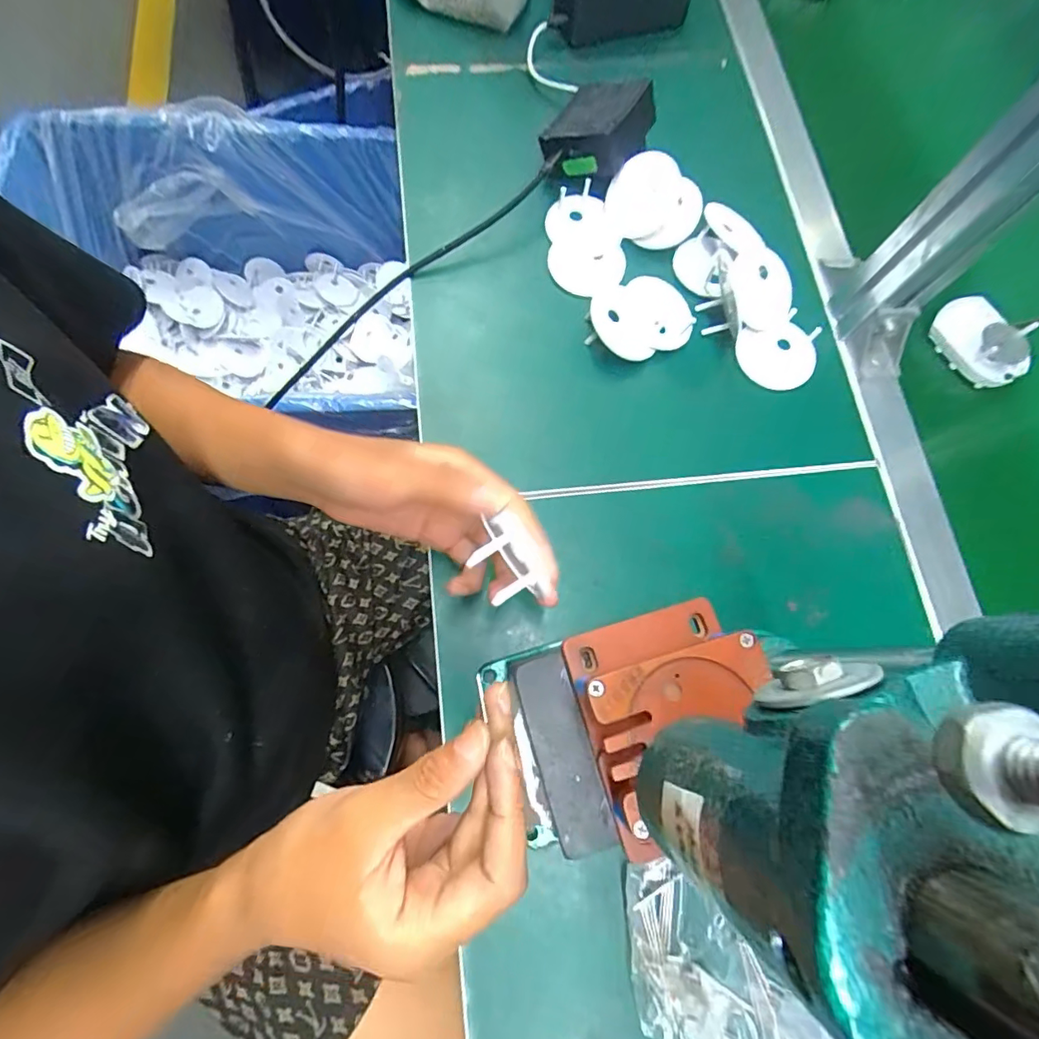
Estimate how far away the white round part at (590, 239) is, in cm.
43.3
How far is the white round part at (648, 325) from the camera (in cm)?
40.8
